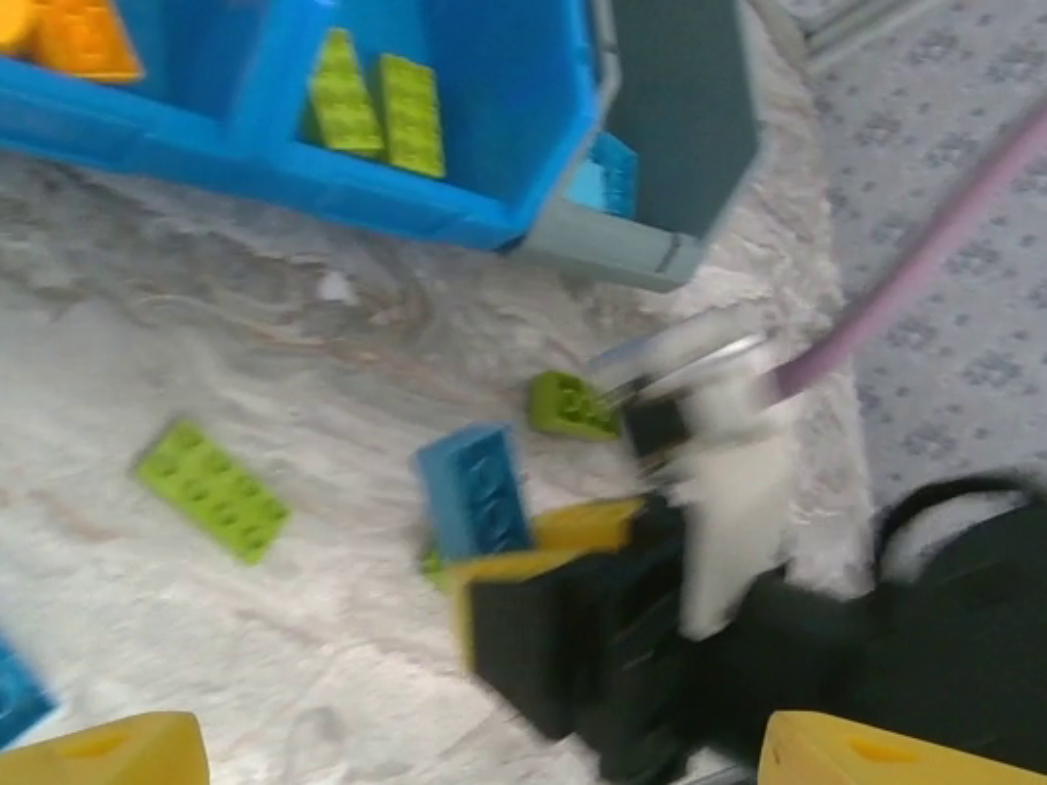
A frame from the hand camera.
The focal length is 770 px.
Can you tell me which is farther away, the lime green brick near (564,407) or the blue bin?
lime green brick
Along its longest axis, how long is the lime green lego near (187,471), in m? Just the number.
0.064
0.02 m wide hole, the lime green lego near (187,471) pass or not
no
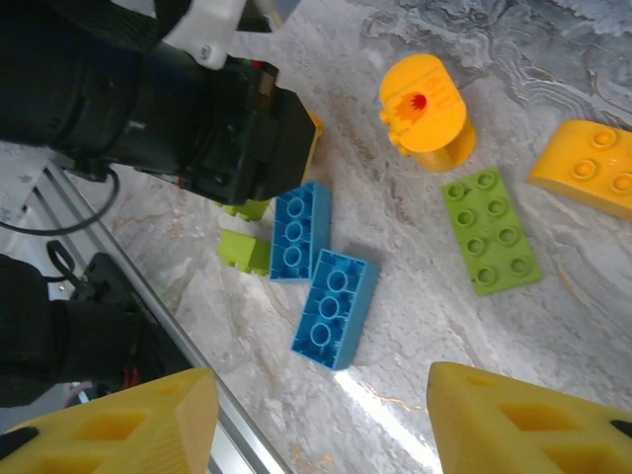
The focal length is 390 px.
Can you tell me which is farther away, the rounded orange block near (425,114) or the lime green brick near (253,209)?
lime green brick
Along its longest axis, how long is the rounded orange block near (425,114), in m? Just the number.
0.069
0.019 m wide hole, the rounded orange block near (425,114) pass or not
no
